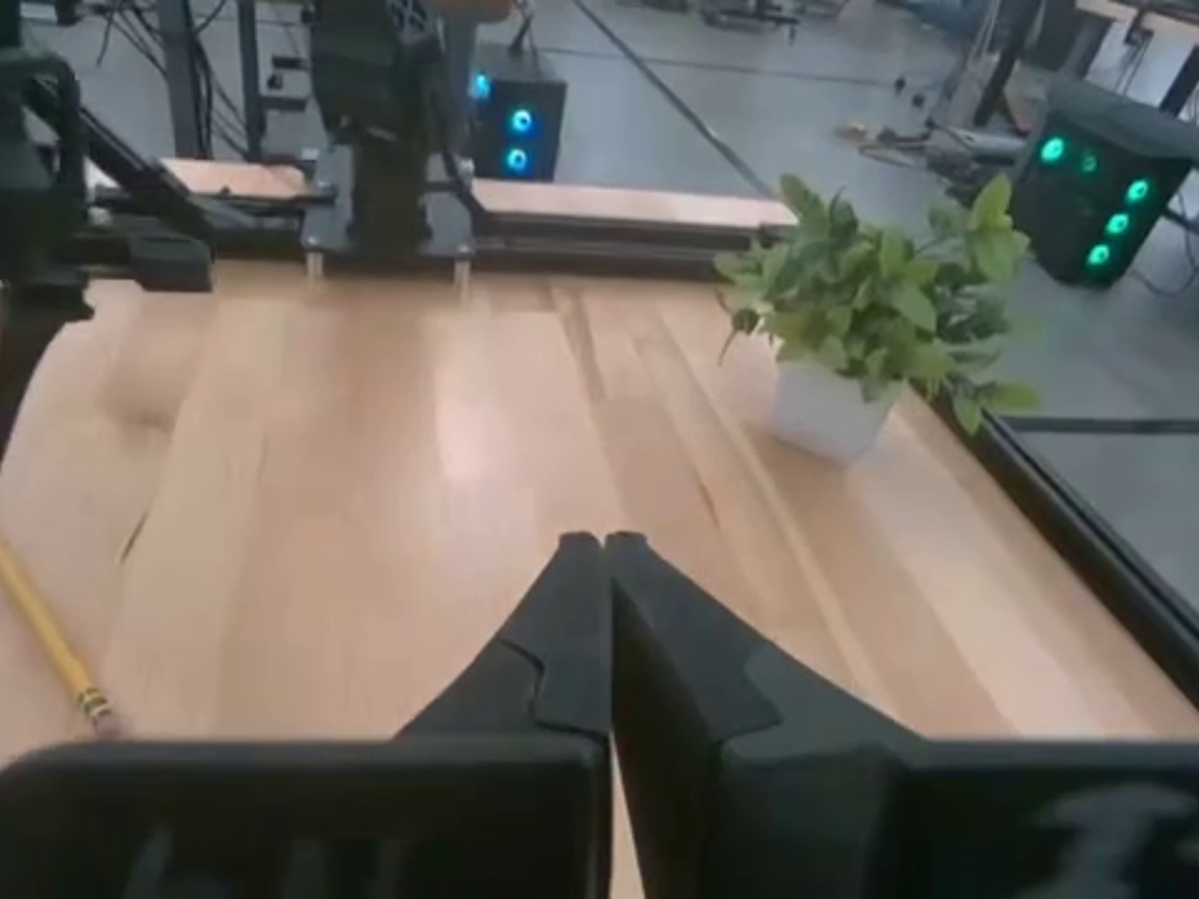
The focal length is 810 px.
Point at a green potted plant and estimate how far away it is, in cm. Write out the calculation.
Position in the image: (875, 303)
Opposite edges: (734, 323), (1005, 306)
Apparent size = √((1005 - 734)² + (323 - 306)²) = 272 px
Physical size ≈ 13.9 cm
Distance from the camera = focal length · physical size / apparent size = 810 · 13.9 / 272 = 41.4 cm
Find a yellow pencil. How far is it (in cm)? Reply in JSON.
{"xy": [21, 590], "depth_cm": 33.8}
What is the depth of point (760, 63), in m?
5.15
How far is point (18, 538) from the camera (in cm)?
36.3
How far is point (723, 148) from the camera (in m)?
3.74
